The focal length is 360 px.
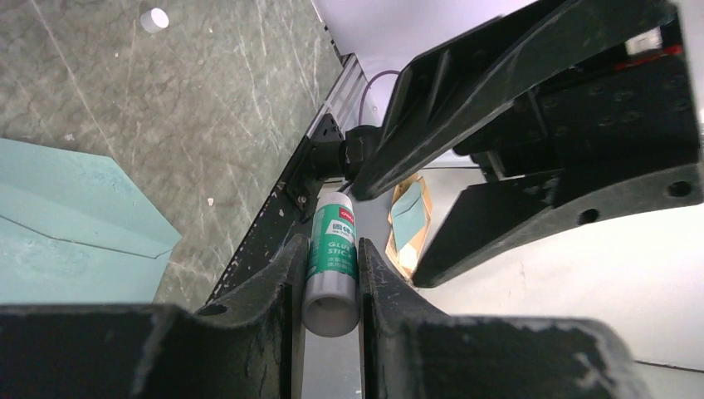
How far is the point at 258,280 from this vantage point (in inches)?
3.81

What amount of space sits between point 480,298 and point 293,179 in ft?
4.41

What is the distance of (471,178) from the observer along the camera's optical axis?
3.720ft

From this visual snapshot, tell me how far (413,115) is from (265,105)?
42.0 centimetres

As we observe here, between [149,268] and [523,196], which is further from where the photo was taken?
[149,268]

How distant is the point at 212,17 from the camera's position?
458mm

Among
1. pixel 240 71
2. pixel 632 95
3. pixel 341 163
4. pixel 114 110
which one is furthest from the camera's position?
pixel 341 163

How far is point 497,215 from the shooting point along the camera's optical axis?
16.5 centimetres

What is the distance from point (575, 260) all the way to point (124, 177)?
1.45 m

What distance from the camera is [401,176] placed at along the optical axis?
0.14 m

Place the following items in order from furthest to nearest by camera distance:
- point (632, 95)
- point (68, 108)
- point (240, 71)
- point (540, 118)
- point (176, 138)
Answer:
1. point (240, 71)
2. point (176, 138)
3. point (68, 108)
4. point (540, 118)
5. point (632, 95)

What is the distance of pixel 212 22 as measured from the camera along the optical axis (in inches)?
18.08

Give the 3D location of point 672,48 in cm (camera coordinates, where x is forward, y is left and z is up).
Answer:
(12.5, -11.4, 5.4)

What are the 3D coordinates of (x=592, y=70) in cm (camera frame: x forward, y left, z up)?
(14.1, -9.6, 5.2)

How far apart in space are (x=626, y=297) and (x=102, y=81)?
159.2 cm

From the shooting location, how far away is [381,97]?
2.791 feet

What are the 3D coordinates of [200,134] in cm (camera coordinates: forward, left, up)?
(43.8, 18.5, 8.3)

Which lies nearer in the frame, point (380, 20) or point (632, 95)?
point (632, 95)

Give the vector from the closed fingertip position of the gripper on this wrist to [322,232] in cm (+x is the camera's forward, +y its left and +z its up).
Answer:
(-0.6, 0.5, 0.5)

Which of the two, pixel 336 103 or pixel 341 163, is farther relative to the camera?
pixel 336 103

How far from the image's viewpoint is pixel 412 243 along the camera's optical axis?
1012 mm

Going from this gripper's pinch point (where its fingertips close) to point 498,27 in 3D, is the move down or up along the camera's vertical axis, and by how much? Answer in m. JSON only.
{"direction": "up", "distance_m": 0.087}

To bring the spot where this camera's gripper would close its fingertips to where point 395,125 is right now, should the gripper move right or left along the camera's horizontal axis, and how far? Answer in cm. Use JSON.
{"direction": "right", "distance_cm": 2.6}

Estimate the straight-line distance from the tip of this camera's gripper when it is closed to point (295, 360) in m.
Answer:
0.05

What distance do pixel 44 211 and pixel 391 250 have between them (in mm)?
717

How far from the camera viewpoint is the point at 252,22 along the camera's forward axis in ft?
1.71

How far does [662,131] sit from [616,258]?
53.31 inches
